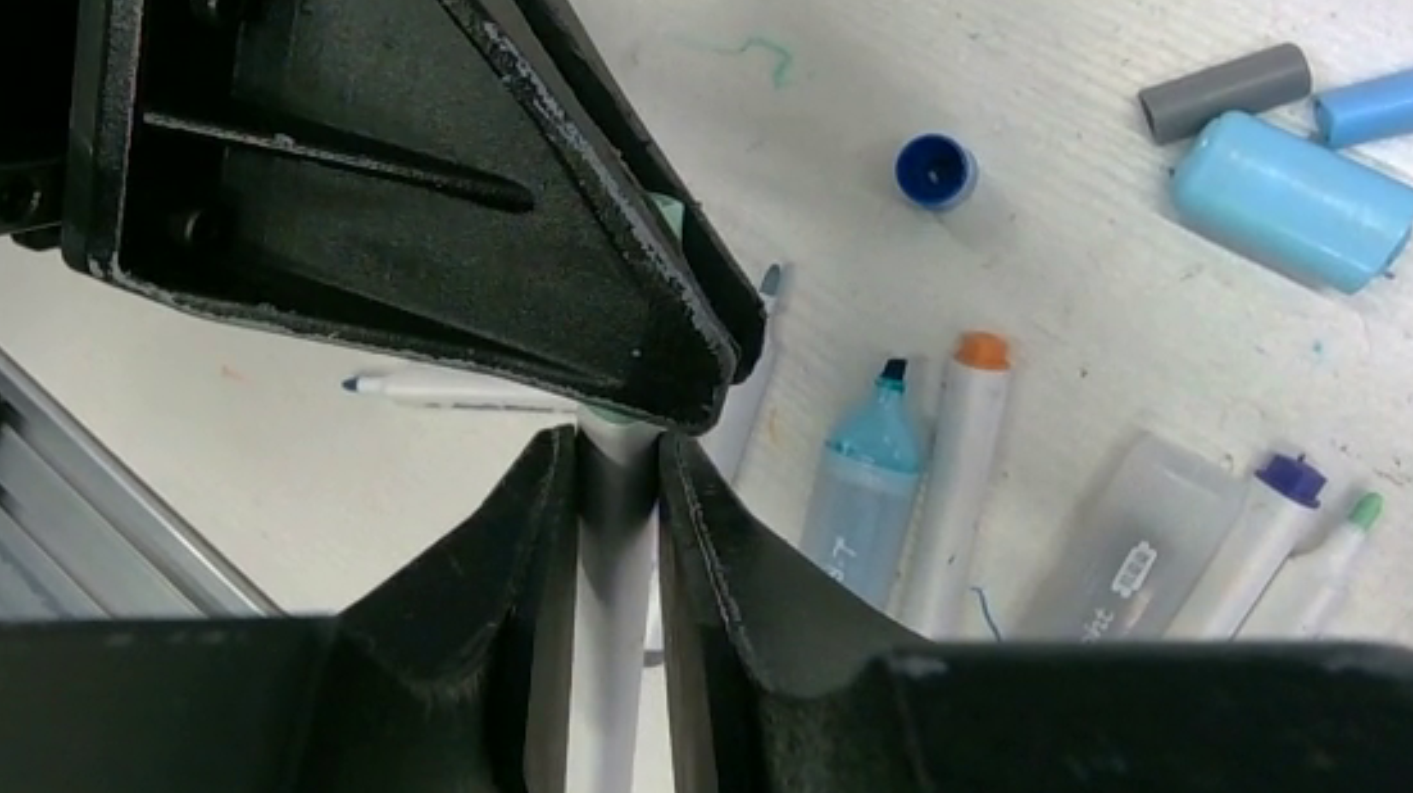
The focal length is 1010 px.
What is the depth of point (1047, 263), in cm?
23.2
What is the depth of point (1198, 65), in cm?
21.8
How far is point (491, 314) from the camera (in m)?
0.129
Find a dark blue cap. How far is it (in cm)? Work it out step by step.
Location: (937, 170)
Edge pixels: (906, 144), (962, 201)
Span in pixels = √((962 - 906)² + (201 - 144)²) = 80 px
Actual span ≈ 1.7 cm
Depth = focal length × actual span / span in pixels = 1010 × 1.7 / 80 = 21.5 cm
